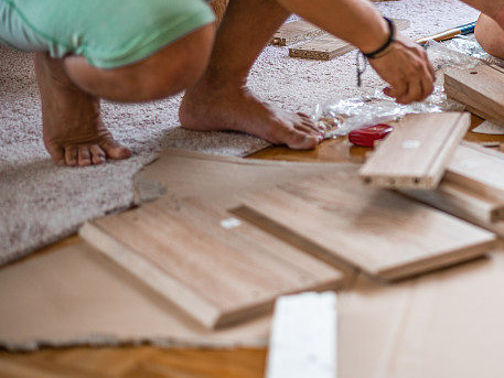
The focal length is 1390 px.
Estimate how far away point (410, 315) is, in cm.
180.3
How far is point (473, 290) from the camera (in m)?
1.849
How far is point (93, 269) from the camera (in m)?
1.919
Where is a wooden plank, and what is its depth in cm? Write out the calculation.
Location: (206, 260)
Endpoints: (81, 229), (336, 287)
Size in the image = √((336 - 81)² + (287 - 229)²) = 262 px
Physical size ≈ 35.6 cm
Distance from the camera = focal length × physical size / size in the image = 1390 × 35.6 / 262 = 188.9 cm
